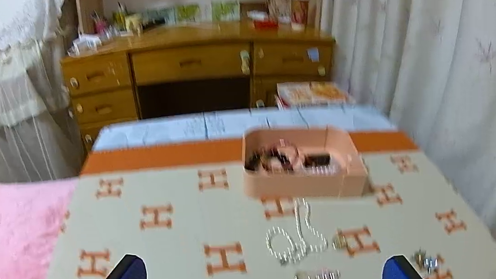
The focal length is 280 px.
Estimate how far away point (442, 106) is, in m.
0.521
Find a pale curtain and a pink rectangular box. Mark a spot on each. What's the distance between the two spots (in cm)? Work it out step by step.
Pale curtain: pixel (467, 28), depth ~ 37.9 cm
Pink rectangular box: pixel (304, 183), depth ~ 38.7 cm
Gap in the image plane ~ 46.0 cm
Depth gap = 38.7 - 37.9 = 0.8 cm
Total distance = sqrt(gap in the image plane**2 + depth gap**2) = sqrt(46.0**2 + 0.8**2) = 46.0 cm
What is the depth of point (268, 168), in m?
0.447
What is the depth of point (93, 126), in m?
1.123
